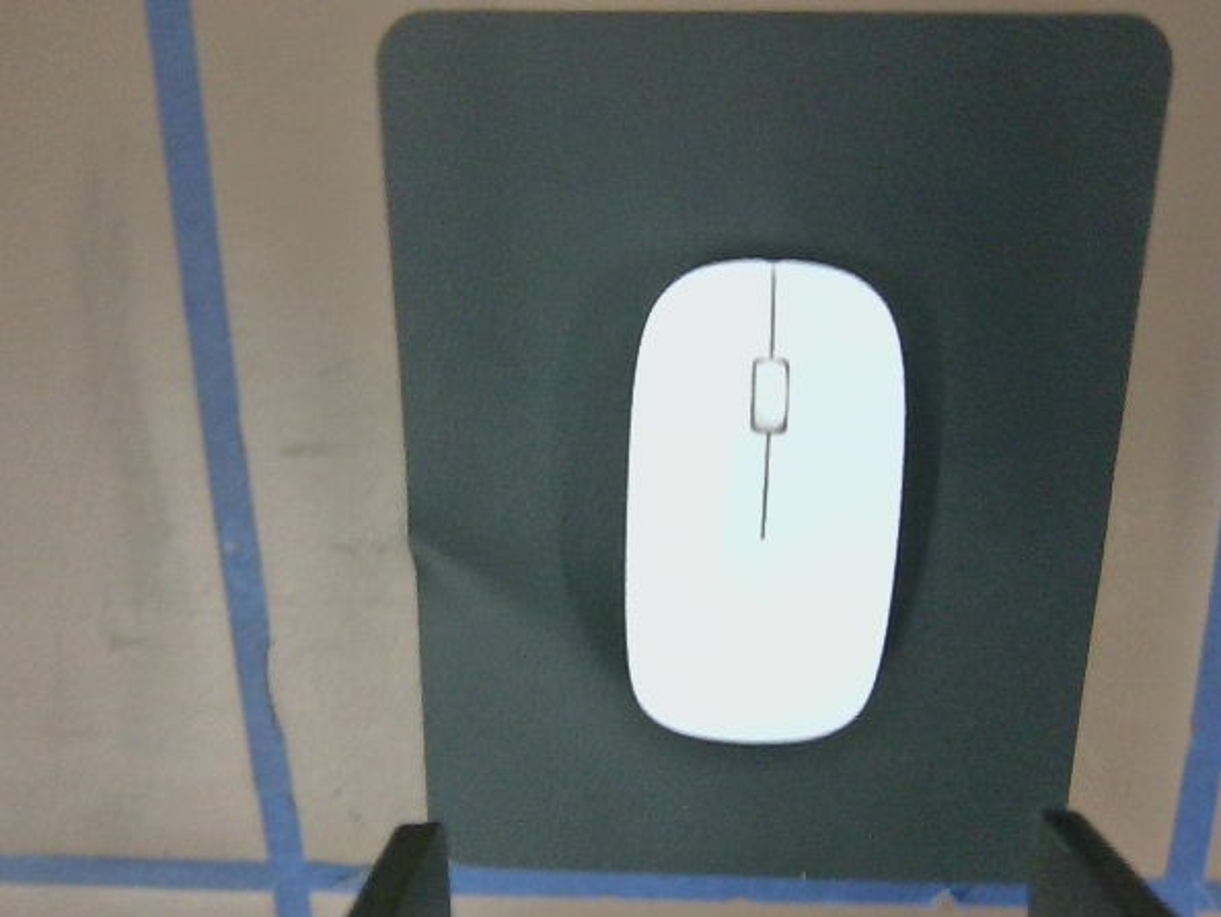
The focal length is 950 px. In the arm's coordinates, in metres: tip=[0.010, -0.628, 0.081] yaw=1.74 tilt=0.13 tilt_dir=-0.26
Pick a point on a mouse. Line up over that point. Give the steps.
Mouse: pixel (765, 463)
Where the gripper would land: (729, 694)
Offset right in the image ≈ 0.008 m
Offset up in the image ≈ 0.055 m
Image right, in the arm's axes = (cos(yaw), sin(yaw)) = (cos(1.74), sin(1.74)) = (-0.168, 0.986)
Image up, in the arm's axes = (-sin(yaw), cos(yaw)) = (-0.986, -0.168)
Move = offset right * image right + offset up * image up = 0.008 * (-0.168, 0.986) + 0.055 * (-0.986, -0.168) = (-0.056, -0.001) m
Goal = tip + move = (0.010, -0.628) + (-0.056, -0.001) = (-0.046, -0.629) m
Distance to move = sqrt((-0.056)^2 + (-0.001)^2) = 0.056 m
Lined up already (within 0.02 m)? 0.056 >= 0.02, so no
